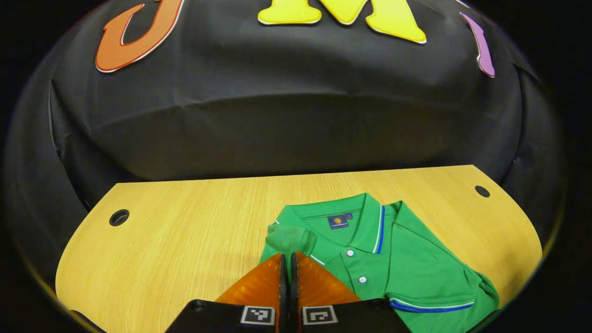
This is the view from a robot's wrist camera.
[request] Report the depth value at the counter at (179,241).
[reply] 0.205 m
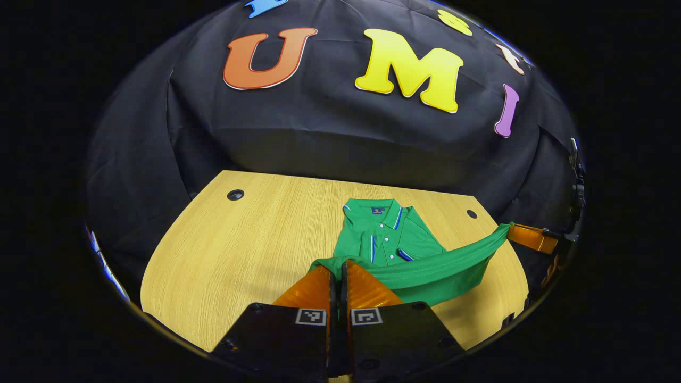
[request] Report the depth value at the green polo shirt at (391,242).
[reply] 0.362 m
